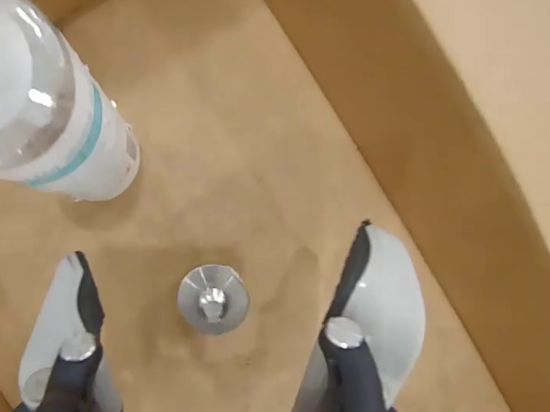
Judging by the image, how wide do you think the small metal disc near [212, 298] is? Answer in centimetres.
Answer:
Close to 2.3 cm.
Please tell me the depth of the small metal disc near [212, 298] as seen from the camera. Answer in centimetres.
Answer:
Around 12.4 cm.
